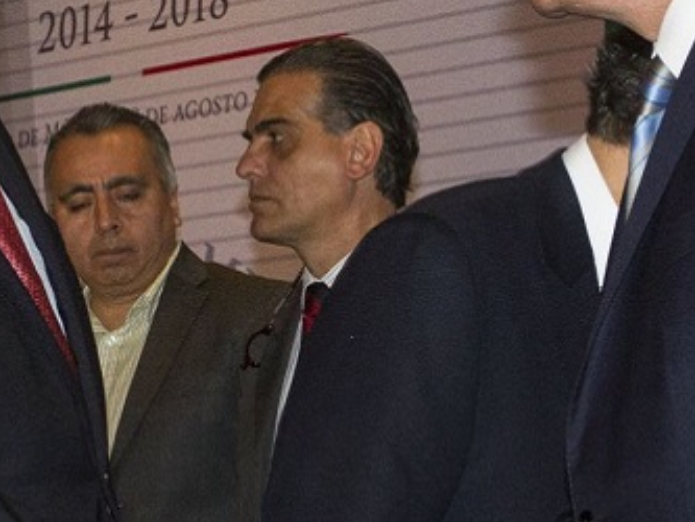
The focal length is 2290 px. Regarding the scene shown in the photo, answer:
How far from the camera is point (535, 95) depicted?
17.0 feet

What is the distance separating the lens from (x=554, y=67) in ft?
16.9

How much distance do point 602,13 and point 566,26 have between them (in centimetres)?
290

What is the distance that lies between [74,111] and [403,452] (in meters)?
3.82

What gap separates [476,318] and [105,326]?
285 cm

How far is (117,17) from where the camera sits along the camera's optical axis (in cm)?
615

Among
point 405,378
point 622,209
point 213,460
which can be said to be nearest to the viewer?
point 622,209

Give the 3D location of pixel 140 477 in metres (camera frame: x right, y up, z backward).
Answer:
(-0.44, -0.46, -4.83)

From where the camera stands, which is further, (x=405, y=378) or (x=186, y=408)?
(x=186, y=408)

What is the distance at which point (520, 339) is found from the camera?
2.62m

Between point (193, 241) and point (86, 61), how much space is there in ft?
2.22

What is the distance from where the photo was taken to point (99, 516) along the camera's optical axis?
2428 mm

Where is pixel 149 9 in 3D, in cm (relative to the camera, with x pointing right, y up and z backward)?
(-53, 67, -608)

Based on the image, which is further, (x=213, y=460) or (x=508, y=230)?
(x=213, y=460)

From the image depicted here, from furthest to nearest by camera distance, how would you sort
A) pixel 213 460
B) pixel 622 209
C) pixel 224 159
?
pixel 224 159 > pixel 213 460 > pixel 622 209

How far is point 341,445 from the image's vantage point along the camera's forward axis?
2576mm

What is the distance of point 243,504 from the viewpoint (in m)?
4.72

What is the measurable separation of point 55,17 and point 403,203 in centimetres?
162

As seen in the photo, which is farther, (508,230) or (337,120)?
(337,120)

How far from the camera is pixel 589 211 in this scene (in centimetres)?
269

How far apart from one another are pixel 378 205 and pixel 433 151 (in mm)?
587

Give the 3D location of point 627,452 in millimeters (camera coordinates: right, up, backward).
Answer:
(232, -159, -1910)

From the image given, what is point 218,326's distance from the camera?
5012 millimetres
